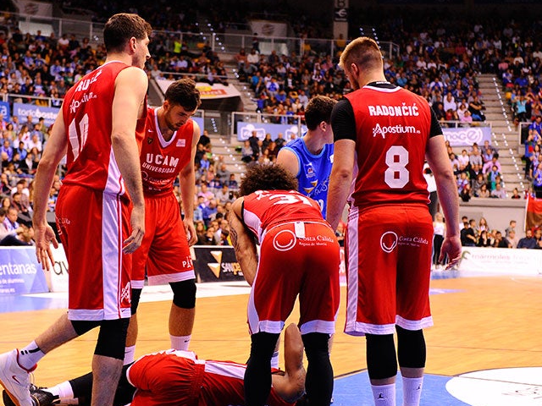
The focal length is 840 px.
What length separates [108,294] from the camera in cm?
436

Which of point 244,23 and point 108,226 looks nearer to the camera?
point 108,226

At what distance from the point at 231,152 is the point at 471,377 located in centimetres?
1958

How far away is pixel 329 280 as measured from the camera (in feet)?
14.8

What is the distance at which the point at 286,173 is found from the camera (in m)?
4.98

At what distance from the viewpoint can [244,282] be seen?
17837mm

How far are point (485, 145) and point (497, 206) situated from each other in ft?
8.11

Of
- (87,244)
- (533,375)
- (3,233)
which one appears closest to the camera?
(87,244)

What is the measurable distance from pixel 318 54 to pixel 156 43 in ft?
21.1

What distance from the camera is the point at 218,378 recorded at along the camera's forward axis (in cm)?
537

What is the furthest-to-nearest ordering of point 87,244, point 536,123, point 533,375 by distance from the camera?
point 536,123 → point 533,375 → point 87,244

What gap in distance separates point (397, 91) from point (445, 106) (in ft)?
94.0

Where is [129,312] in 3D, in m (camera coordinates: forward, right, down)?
(4.44, -0.75, 0.58)

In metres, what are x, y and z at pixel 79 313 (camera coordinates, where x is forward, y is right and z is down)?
(4.38, -1.00, 0.58)

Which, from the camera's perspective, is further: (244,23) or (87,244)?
(244,23)

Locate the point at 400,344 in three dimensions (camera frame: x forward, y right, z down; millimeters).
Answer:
(4954, 760, 830)

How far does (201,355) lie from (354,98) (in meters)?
3.85

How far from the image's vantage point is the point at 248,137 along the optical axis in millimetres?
26619

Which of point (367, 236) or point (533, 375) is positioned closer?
point (367, 236)

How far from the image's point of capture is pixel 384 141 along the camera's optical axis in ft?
15.7

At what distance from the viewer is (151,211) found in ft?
20.2

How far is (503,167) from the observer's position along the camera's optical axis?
29.8 metres

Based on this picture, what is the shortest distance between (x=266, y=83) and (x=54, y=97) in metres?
9.58
